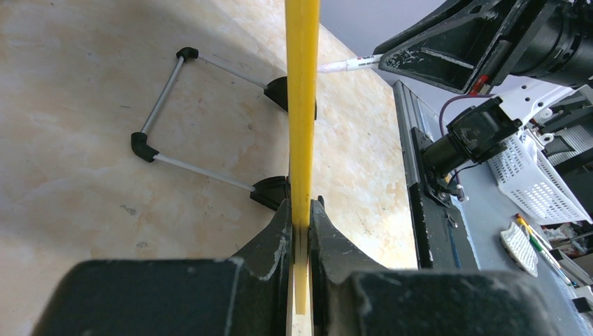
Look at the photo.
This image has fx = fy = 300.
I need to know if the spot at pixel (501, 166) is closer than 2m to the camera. yes
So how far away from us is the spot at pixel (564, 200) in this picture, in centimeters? 81.6cm
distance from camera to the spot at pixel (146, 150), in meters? 0.228m
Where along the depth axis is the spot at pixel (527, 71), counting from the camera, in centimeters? 26.7cm
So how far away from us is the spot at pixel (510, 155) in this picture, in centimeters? 83.8cm
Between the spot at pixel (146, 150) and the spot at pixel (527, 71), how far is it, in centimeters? 33.0cm
